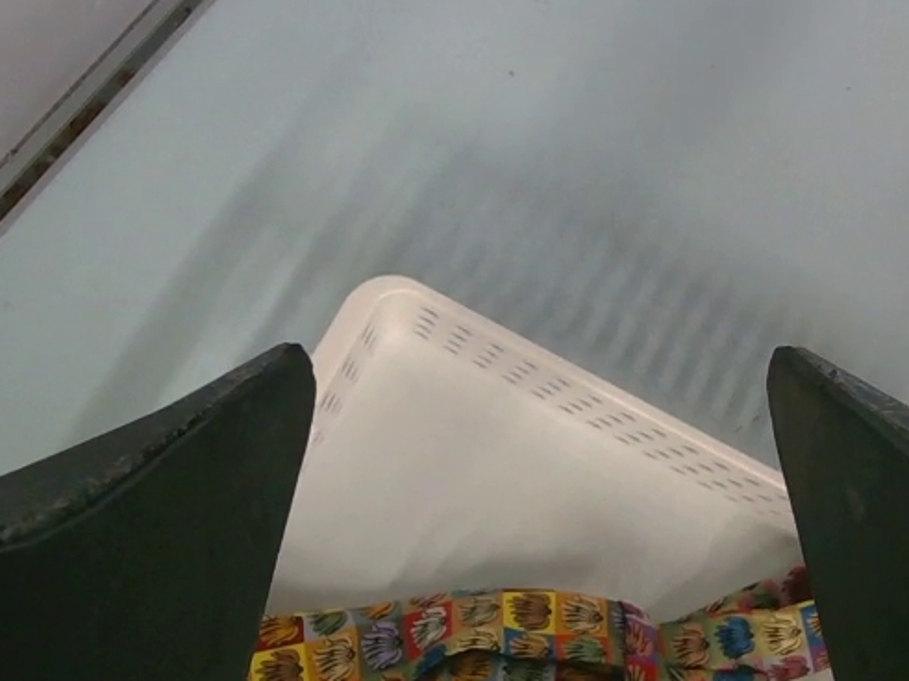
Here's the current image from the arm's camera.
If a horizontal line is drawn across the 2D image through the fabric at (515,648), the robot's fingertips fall above it.
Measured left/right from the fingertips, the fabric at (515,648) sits 1.0 cm to the left.
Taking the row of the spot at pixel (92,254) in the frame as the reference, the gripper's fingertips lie below it.
